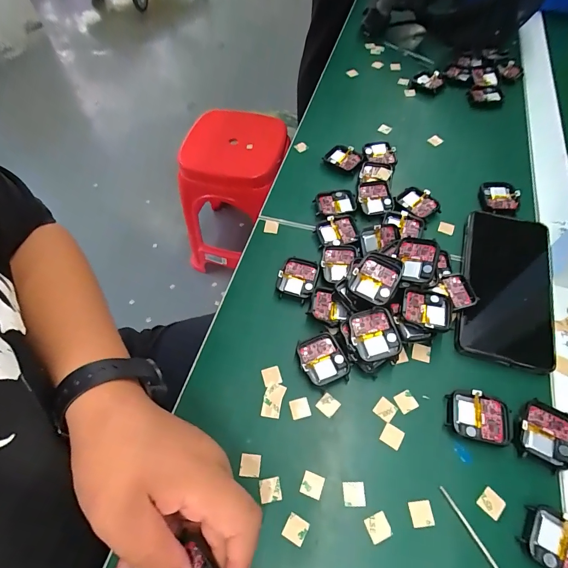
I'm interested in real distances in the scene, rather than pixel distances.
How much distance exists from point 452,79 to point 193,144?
2.380 feet

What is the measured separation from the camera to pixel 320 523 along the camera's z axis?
0.250 metres

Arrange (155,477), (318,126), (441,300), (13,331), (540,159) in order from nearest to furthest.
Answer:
1. (155,477)
2. (13,331)
3. (441,300)
4. (540,159)
5. (318,126)

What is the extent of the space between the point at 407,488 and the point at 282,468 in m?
0.094

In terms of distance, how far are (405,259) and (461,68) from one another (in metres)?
0.397

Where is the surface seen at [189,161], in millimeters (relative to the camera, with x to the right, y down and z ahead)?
(-286, -370, 1057)

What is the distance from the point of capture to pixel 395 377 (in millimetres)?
304

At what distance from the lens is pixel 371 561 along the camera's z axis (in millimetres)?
238

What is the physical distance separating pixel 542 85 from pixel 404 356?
1.610ft

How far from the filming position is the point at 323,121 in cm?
84.6

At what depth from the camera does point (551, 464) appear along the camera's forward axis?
0.852ft

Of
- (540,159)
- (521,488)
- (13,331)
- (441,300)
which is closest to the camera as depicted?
(13,331)

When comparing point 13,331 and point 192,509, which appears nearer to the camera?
point 192,509

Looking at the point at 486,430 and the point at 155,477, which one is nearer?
the point at 155,477

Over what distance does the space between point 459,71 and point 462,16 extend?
0.069 meters

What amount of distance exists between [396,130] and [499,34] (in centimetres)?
33.8

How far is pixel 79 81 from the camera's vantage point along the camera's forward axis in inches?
90.34

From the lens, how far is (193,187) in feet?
3.101

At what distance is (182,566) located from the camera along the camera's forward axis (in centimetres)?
20.3

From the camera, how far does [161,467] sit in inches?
8.04

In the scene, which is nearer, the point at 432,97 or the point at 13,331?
the point at 13,331

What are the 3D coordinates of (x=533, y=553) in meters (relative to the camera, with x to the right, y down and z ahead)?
(0.164, 0.178, 0.232)

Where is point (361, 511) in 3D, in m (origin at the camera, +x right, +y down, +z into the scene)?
(0.056, 0.164, 0.253)
